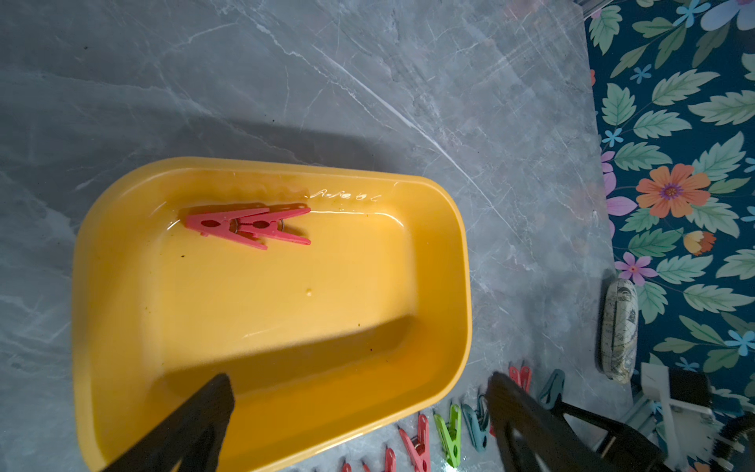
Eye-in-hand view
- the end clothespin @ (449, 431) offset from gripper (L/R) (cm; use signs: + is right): +9
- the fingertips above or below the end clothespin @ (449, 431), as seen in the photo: above
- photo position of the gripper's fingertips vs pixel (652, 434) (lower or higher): higher
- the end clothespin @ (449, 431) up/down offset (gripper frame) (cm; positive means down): +21
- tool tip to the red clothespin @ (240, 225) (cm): 15
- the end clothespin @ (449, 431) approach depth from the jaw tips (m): 0.10
